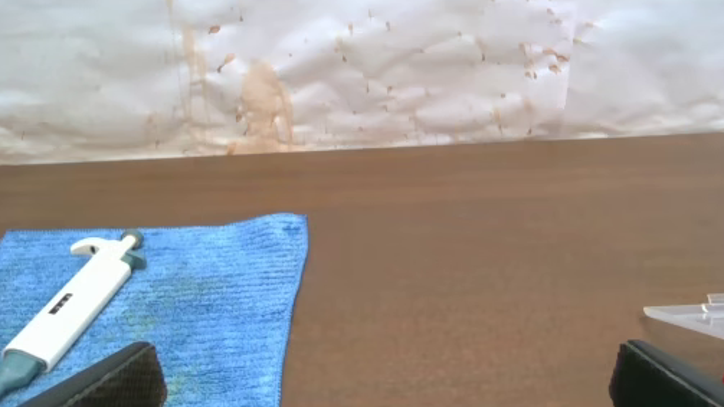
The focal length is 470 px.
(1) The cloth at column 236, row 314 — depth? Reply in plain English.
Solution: Estimated at 0.349 m.
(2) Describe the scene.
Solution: A white and grey pipette lies on a blue cloth on a brown surface, with a clear plastic piece at the right edge. Behind the surface is a wrinkled white covering with brown stains. Two dark gripper tips show at the bottom.
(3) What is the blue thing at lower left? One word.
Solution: Cloth
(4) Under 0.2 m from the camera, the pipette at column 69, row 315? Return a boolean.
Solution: False
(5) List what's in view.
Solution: Pipette, blue cloth, brown table, stained white covering, clear plastic piece, gripper tips
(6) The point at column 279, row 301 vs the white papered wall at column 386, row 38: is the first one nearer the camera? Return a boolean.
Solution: True
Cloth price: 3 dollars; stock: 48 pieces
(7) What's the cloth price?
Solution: The cloth price is 3 dollars.
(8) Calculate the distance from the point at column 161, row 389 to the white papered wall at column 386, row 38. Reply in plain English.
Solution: About 0.512 m apart.
